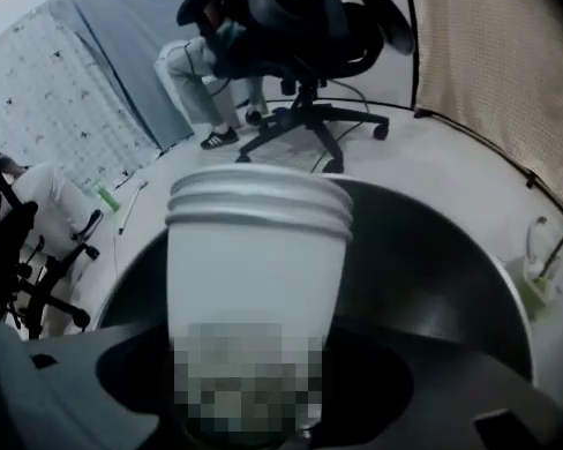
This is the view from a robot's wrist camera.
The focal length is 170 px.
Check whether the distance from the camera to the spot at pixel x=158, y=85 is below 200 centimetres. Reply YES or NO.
YES.
